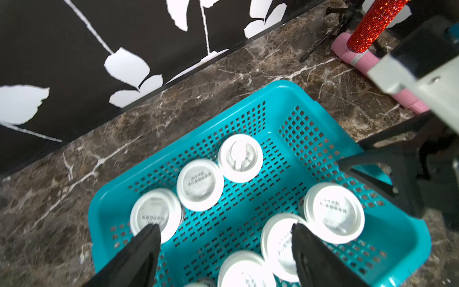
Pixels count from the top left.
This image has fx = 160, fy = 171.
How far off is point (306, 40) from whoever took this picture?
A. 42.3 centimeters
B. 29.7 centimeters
A. 42.3 centimeters
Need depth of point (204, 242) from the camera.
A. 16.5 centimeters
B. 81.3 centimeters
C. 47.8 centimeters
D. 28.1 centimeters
D. 28.1 centimeters
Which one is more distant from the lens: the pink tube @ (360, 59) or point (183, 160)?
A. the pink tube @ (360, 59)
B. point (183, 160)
A. the pink tube @ (360, 59)
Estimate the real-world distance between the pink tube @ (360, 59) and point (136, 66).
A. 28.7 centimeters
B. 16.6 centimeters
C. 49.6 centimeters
C. 49.6 centimeters
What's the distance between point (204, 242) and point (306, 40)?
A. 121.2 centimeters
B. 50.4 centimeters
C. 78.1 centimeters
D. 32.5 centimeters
B. 50.4 centimeters
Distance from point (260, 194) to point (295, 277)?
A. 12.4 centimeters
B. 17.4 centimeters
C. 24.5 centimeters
A. 12.4 centimeters
